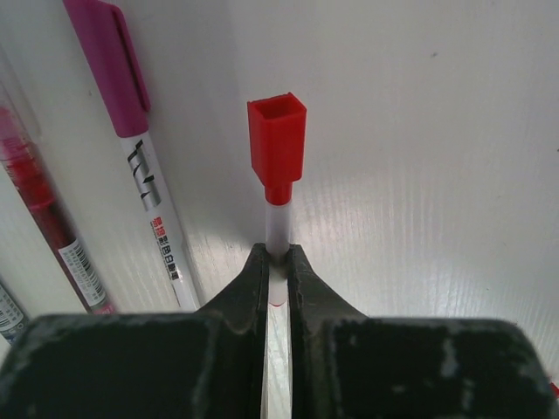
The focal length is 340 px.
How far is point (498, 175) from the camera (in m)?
0.157
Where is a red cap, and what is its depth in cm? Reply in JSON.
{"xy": [276, 118], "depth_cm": 9.3}
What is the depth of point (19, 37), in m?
0.104
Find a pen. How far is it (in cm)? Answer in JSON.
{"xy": [98, 21], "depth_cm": 9.9}
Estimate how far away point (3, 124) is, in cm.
11.1
